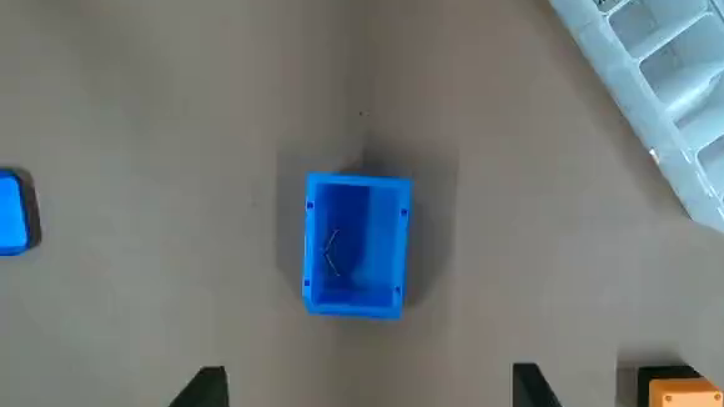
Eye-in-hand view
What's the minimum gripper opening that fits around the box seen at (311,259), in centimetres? Approximately 11.4 cm
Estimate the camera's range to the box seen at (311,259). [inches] Approximately 21.1 in
